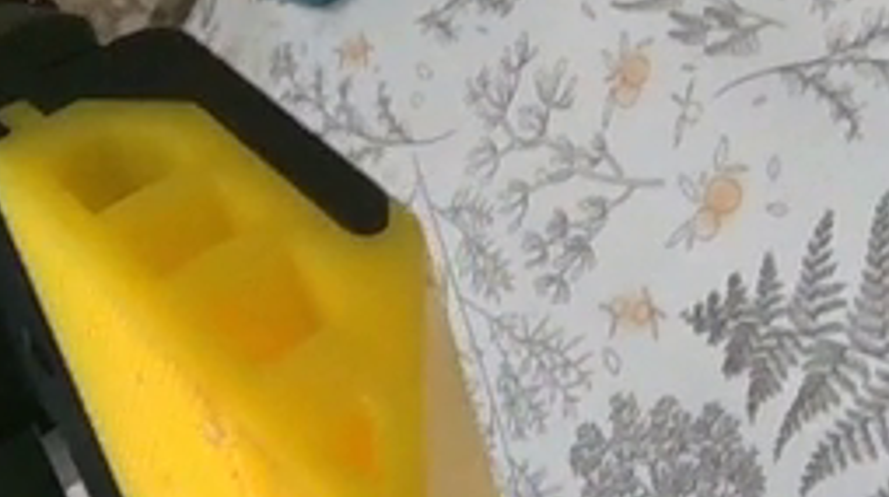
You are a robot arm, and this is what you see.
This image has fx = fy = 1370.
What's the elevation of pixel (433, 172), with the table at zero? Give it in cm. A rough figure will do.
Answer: 0 cm.
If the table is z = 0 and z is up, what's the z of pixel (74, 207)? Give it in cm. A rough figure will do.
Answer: 28 cm.
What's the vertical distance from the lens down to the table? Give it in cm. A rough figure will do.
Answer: 33 cm.
